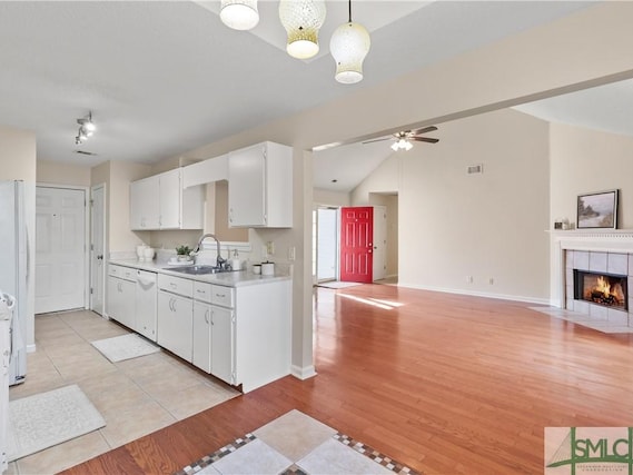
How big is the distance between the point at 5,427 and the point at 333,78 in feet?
9.11

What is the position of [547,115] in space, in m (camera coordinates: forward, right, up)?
(4.65, 3.13, 1.66)

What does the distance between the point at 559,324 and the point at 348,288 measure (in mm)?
3975

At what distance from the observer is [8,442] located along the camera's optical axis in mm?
1971

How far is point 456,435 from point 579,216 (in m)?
5.04

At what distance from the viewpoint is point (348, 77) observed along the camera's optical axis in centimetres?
124

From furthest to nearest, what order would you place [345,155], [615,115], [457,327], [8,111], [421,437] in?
[345,155] → [457,327] → [615,115] → [8,111] → [421,437]

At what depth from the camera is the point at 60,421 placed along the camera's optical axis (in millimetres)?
2201

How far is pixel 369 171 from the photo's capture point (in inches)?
346

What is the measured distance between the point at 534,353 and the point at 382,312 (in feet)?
7.28

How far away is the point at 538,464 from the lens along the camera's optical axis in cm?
191

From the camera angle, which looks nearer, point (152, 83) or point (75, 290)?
point (152, 83)

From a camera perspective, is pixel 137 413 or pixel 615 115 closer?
pixel 137 413

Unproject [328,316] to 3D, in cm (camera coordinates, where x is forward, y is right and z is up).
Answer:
(522, 18, -124)

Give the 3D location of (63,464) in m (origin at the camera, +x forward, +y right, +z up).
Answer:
(1.80, -1.42, -1.28)

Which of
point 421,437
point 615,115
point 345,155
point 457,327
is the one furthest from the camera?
point 345,155

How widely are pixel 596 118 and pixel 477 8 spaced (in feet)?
10.9

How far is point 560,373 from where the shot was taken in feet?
10.4

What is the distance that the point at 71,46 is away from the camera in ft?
6.25

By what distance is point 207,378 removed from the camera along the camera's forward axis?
293 centimetres

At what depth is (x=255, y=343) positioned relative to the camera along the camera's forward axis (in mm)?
2755

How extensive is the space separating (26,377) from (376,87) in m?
3.85

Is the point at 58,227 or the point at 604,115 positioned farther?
the point at 58,227
